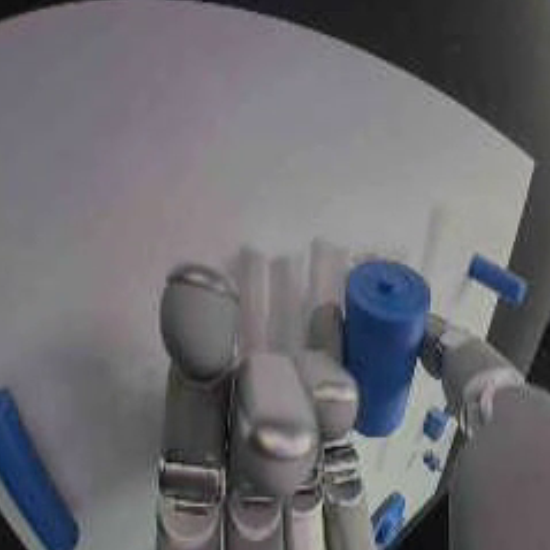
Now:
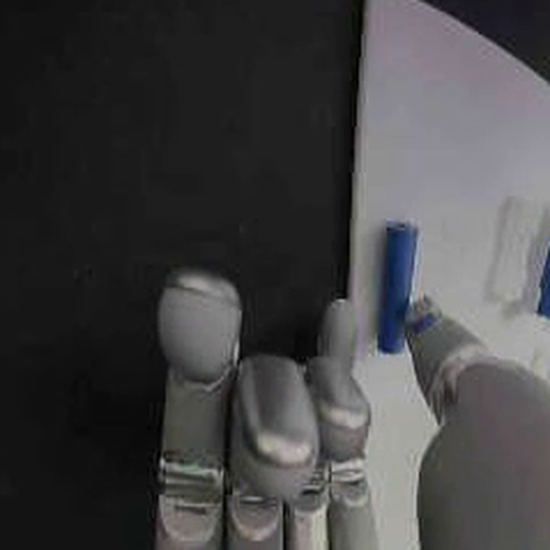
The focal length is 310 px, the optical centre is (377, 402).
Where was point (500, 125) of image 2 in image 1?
[198, 129]
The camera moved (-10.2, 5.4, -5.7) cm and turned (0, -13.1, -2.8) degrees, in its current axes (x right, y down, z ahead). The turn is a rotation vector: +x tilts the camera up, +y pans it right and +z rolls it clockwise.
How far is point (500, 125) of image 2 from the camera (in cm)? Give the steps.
Match in image 1: (198, 129)
Lens distortion: too large to triangulate
Estimated depth ≈ 13.9 cm
